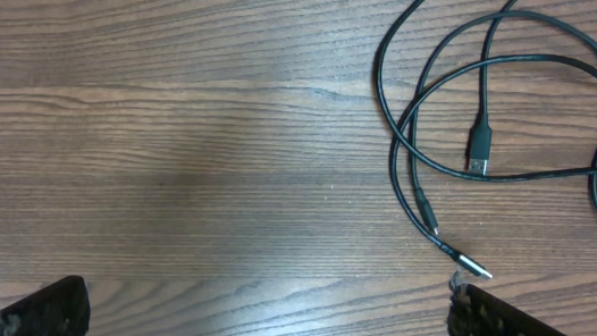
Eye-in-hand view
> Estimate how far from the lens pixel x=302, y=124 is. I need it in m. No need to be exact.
0.30 metres
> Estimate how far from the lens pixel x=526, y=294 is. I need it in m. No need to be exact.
0.33 metres
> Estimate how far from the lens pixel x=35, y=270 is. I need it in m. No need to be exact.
0.30 metres
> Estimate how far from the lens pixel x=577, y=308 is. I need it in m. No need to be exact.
0.33 metres
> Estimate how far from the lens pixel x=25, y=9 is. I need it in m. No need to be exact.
0.27 metres
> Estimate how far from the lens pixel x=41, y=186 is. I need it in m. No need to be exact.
0.29 metres
